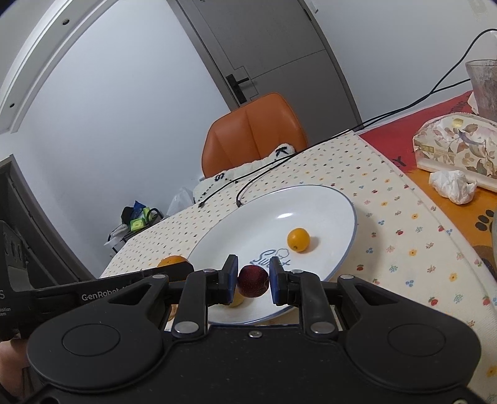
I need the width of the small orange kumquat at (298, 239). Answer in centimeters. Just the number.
2.6

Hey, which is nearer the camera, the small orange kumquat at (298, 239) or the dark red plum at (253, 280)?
dark red plum

